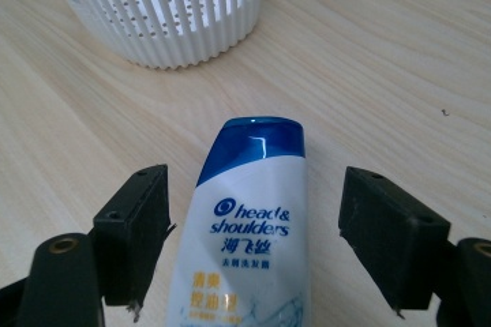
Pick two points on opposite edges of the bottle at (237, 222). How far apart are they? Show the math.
True size ≈ 5.3 cm
Opposite edges: (186, 222), (306, 222)
Apparent size = 306 - 186 = 120 px
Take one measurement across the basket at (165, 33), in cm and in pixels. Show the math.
True size ≈ 10.3 cm
Opposite edges: (92, 34), (247, 34)
Apparent size = 247 - 92 = 155 px
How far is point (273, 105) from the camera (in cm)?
18.5
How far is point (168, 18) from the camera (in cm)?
16.0
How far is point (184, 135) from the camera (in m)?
0.183
